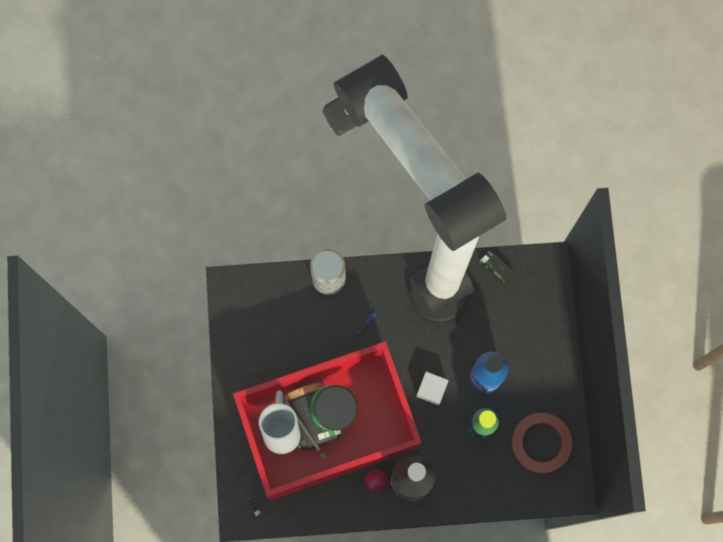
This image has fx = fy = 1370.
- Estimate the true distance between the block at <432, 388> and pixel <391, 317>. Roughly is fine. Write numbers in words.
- Seventeen centimetres.
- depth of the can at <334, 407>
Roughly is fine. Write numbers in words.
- Two hundred fifty-two centimetres.
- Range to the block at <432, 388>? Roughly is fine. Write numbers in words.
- Two hundred sixty-one centimetres.
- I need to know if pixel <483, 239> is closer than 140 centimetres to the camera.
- No.
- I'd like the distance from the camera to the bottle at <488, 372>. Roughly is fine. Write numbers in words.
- Two hundred fifty-one centimetres.
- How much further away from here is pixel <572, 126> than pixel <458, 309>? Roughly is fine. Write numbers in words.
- Ninety-one centimetres.
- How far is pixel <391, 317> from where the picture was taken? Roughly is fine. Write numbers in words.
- Two hundred sixty-nine centimetres.
